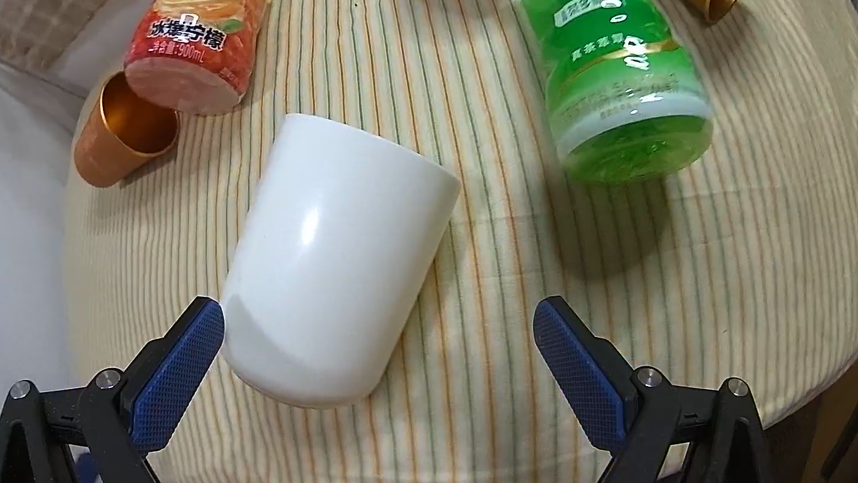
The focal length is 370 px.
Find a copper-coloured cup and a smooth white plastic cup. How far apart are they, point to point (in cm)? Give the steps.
Copper-coloured cup: pixel (121, 134), depth ~ 20.9 cm
Smooth white plastic cup: pixel (336, 257), depth ~ 10.7 cm
Difference in the image plane ~ 17.8 cm
Depth difference = 20.9 - 10.7 = 10.2 cm
Straight-line distance = sqrt(difference in the image plane**2 + depth difference**2) = sqrt(17.8**2 + 10.2**2) = 20.5 cm
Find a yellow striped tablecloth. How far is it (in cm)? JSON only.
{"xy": [507, 275], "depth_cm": 14.8}
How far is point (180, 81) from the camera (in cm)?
18.5
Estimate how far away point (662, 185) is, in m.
0.13
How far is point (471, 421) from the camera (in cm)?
13.8
